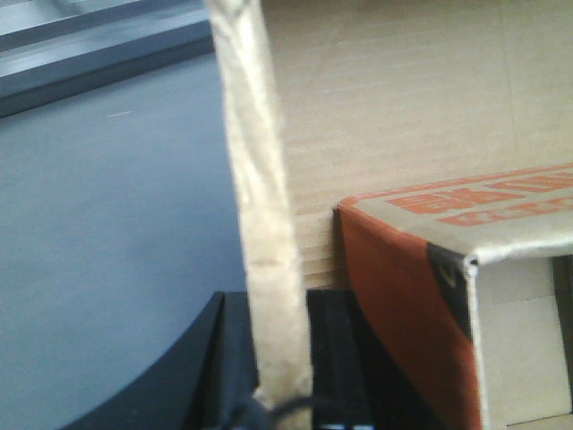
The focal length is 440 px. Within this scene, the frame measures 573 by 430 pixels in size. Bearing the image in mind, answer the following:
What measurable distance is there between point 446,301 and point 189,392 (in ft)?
0.186

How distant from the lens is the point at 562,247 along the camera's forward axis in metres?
0.104

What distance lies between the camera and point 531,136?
27.0cm

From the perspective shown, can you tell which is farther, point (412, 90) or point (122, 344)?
point (122, 344)

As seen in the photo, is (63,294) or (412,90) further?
(63,294)

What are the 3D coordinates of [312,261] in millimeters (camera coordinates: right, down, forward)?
(20, 37, 252)

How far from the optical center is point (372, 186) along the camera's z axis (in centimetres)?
25.3

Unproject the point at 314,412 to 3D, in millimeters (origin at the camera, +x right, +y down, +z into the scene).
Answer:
(6, 34, 70)

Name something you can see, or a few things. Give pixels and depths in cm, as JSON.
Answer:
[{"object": "large brown corrugated cardboard box", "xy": [393, 98], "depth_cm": 25.2}, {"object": "smaller orange-red printed carton", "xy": [393, 296], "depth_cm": 14.1}]

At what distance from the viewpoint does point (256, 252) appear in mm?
76

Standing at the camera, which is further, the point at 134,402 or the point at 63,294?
the point at 63,294

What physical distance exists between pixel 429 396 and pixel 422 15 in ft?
0.681

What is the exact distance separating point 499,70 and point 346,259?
143 mm

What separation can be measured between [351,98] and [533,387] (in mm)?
188

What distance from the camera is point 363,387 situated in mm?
75

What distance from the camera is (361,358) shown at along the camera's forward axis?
8.2 centimetres

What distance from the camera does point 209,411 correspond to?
0.253ft

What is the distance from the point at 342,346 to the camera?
0.084 m
